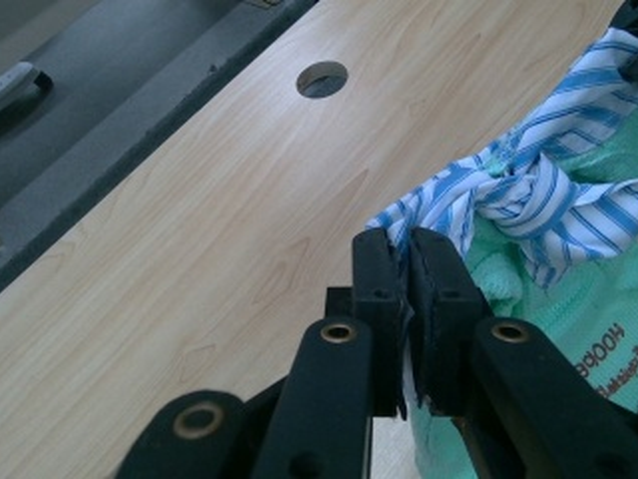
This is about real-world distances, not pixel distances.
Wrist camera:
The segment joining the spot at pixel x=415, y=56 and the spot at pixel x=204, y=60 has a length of 117.2 centimeters.
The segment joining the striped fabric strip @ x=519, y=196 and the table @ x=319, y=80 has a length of 34.3 centimeters.
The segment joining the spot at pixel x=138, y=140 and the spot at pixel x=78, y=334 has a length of 107.3 centimeters.
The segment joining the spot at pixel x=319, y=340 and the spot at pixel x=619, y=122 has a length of 11.9 centimeters.
